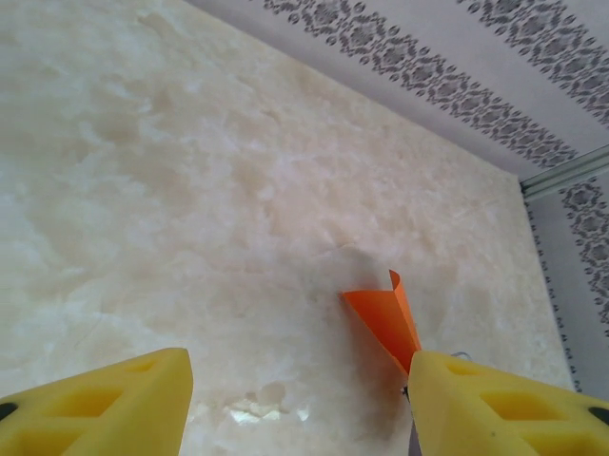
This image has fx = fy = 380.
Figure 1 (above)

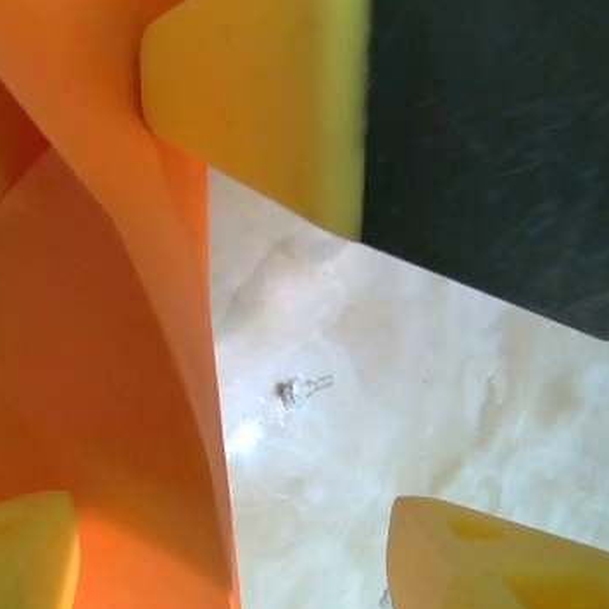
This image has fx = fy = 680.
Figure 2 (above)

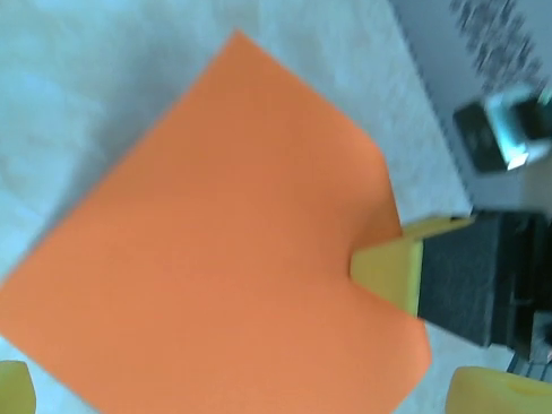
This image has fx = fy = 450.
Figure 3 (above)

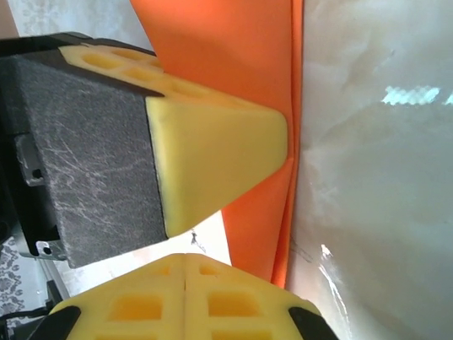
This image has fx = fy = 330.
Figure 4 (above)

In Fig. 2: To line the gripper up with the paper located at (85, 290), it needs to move 22 millimetres left.
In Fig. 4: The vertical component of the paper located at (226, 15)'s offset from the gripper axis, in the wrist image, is 65 millimetres up.
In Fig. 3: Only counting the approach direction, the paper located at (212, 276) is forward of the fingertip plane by 107 millimetres.
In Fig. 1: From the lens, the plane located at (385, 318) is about 370 millimetres away.
